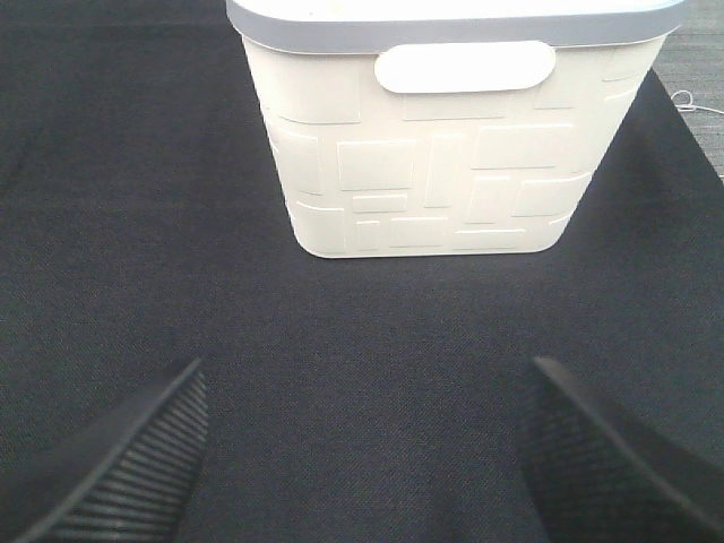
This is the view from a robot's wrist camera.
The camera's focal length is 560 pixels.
Give the 3D distance separating the white basket at (430,170) and point (112,277).
Answer:
About 24.9 cm.
closer to camera: the white basket at (430,170) or point (367,259)?
Answer:
The white basket at (430,170).
Say how far point (332,447) is from point (404,189).
Answer:
About 17.0 cm.
From the camera's point of view, which is nearer: point (404,189) or point (257,74)?
Answer:
Point (257,74).
